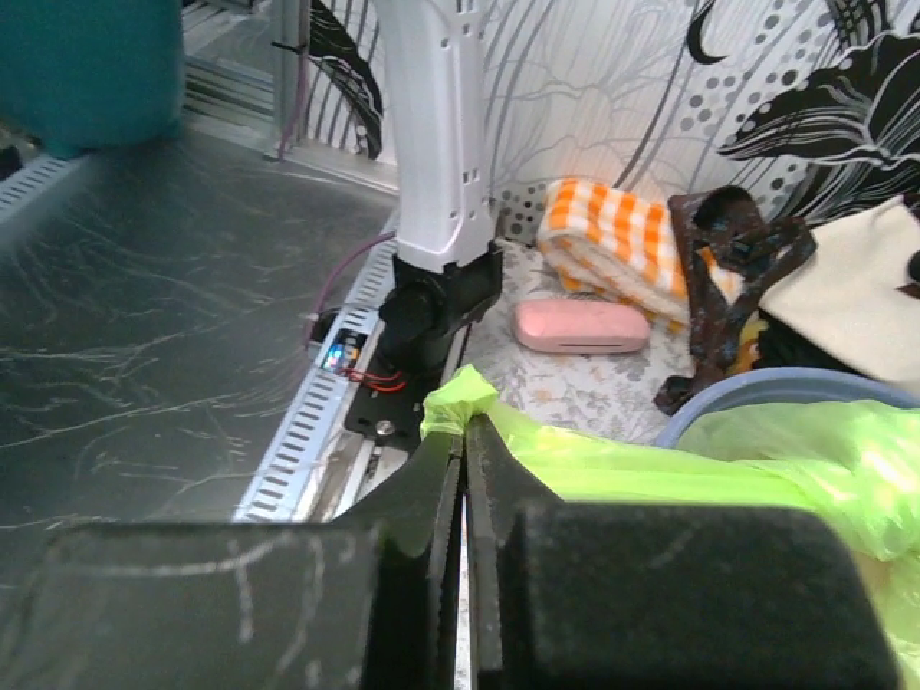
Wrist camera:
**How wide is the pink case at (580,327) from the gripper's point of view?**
Approximately 6 cm.

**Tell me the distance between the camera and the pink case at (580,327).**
Approximately 61 cm.

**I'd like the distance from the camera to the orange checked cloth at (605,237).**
Approximately 64 cm.

